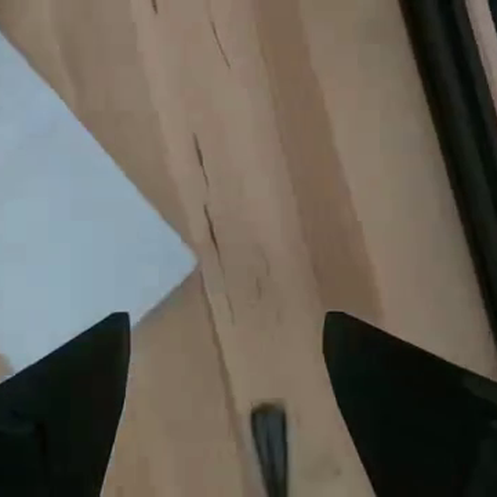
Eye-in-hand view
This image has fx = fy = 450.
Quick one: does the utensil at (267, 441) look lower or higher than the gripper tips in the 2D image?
lower
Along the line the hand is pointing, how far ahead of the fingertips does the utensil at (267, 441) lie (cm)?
9.4 centimeters
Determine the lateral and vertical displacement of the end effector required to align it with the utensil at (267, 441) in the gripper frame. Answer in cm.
3.4 centimeters to the right and 12.4 centimeters down
